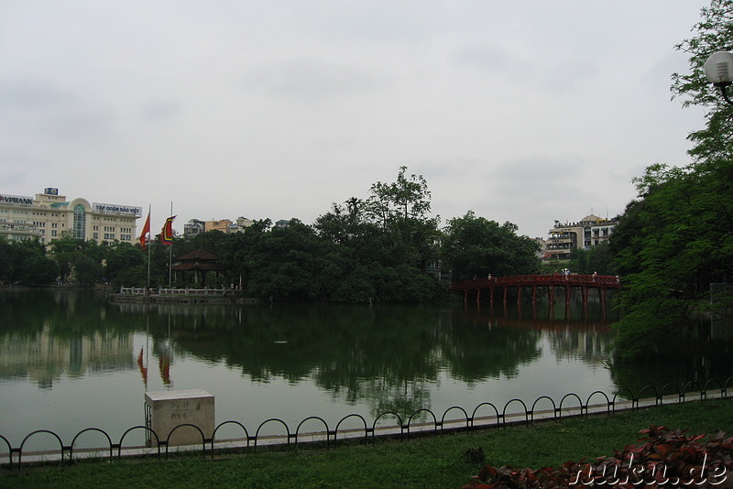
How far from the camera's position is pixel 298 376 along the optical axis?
1775 cm

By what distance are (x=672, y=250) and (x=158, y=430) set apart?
41.3 feet

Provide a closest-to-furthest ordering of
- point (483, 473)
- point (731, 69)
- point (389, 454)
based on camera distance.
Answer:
point (483, 473) → point (731, 69) → point (389, 454)

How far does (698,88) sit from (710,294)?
5.82 meters

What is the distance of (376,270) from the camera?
169ft

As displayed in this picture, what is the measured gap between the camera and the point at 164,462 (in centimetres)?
790

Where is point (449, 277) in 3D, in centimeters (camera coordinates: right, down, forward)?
(920, 371, 6556)

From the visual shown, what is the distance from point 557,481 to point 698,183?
11.8m

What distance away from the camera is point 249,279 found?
177ft

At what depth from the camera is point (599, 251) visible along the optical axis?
74125 millimetres

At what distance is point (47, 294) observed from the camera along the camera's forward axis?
65.4 meters

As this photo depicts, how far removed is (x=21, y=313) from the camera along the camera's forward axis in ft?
125

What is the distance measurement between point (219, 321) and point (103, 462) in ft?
92.7

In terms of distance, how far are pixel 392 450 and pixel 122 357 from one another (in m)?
15.6

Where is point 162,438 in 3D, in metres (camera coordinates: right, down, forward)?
(-3.20, 3.04, 9.28)

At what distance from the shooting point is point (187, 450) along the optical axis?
28.2 feet

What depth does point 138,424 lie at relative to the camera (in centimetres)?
1225

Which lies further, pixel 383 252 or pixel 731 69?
pixel 383 252

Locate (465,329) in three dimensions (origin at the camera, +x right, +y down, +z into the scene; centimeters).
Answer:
(549, 468, 3262)

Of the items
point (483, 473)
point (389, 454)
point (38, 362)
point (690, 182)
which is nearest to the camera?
point (483, 473)

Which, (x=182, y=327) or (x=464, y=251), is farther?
(x=464, y=251)

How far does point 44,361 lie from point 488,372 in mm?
14704

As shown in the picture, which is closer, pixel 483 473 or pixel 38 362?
pixel 483 473
